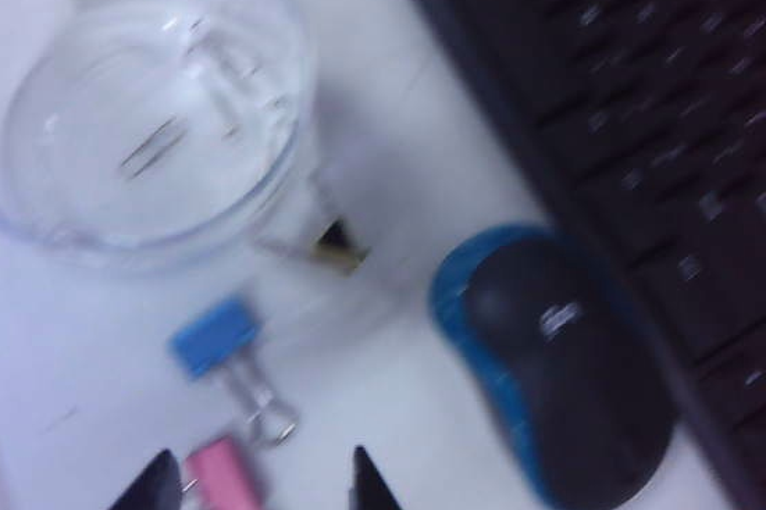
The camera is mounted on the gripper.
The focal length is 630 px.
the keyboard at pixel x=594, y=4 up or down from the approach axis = up
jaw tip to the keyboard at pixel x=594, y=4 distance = 8.1 inches
